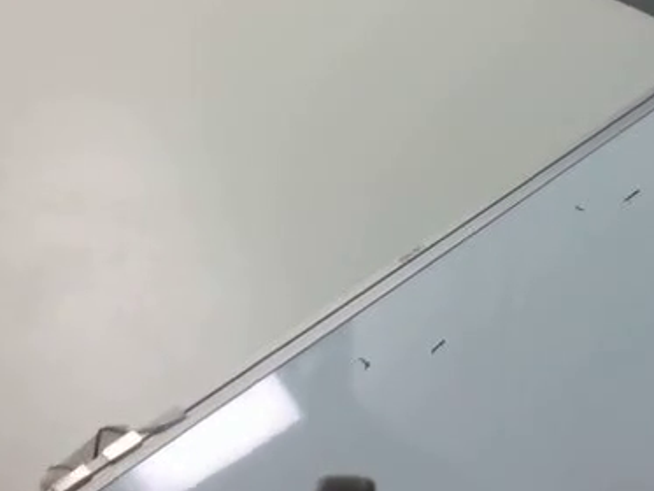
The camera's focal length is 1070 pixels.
Going by depth from the camera, is point (469, 120) the nearer one relative to point (305, 421)?
A) Yes
B) No
Answer: B)
In this picture, how far from the camera is point (397, 428)?
A) 55.1 centimetres
B) 102.2 centimetres
Answer: A)
I wonder if point (356, 351) is further away from the camera than point (572, 7).
A) No
B) Yes
Answer: A)
Let me know the depth of point (228, 463).
A) 108.0 centimetres
B) 54.3 centimetres
Answer: B)
What's the depth to point (575, 232)?
A) 66.1 centimetres
B) 123.8 centimetres
C) 35.3 centimetres
Answer: A)
Work out how far point (397, 428) is from point (305, 421).
A) 2.8 centimetres
B) 4.8 centimetres
Answer: B)
need distance point (575, 232) to point (356, 351)
A) 25.2 centimetres
B) 16.8 centimetres
Answer: B)
